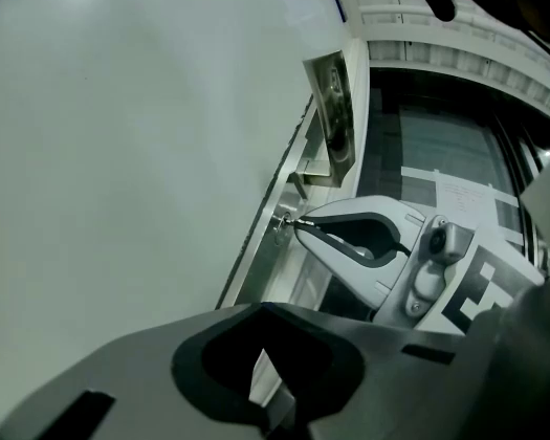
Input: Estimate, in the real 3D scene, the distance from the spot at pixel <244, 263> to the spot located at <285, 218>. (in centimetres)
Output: 6.9 centimeters
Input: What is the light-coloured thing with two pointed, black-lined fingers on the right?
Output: It is a robot gripper.
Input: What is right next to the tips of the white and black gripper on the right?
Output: A small shiny metal object
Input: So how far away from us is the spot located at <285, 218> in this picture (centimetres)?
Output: 17.8 centimeters
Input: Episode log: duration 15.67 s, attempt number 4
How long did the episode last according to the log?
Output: The episode lasted 15.67 s.
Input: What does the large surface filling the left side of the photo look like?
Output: Plain, smooth and pale grey-green
